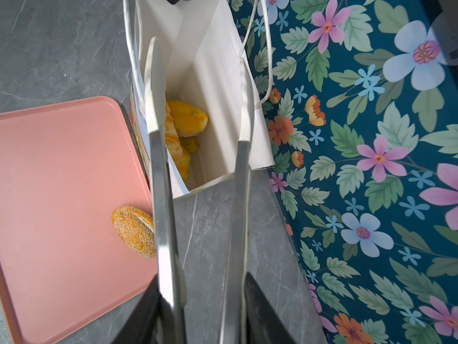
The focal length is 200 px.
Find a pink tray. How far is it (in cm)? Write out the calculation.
Pixel: (50, 167)
Opposite edges: (33, 108), (96, 318)
Span in pixels = sqrt((96 - 33)**2 + (318 - 108)**2) = 219 px
Actual span ~ 38.6 cm
Depth = focal length * actual span / span in pixels = 200 * 38.6 / 219 = 35.3 cm
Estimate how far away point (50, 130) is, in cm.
38.5
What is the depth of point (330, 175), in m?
0.43
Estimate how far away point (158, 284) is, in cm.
8.1
